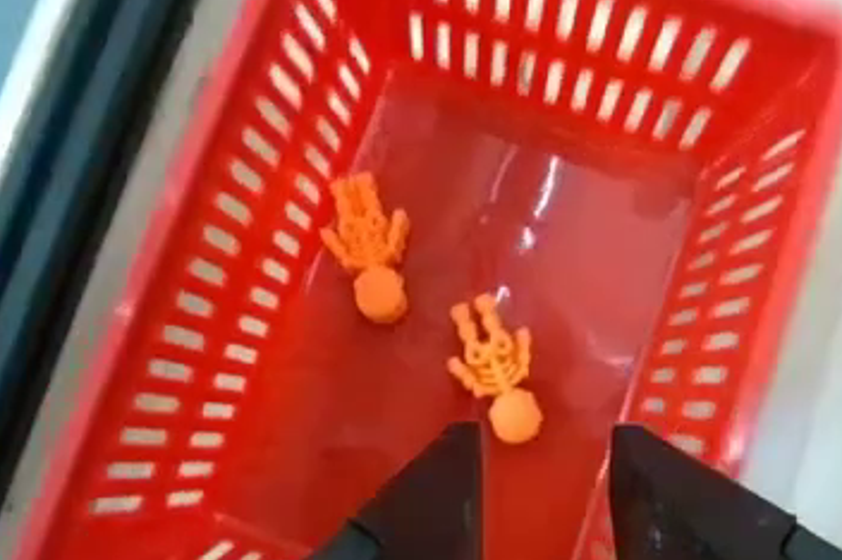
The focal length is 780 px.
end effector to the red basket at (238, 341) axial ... 6.7cm
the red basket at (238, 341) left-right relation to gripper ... left
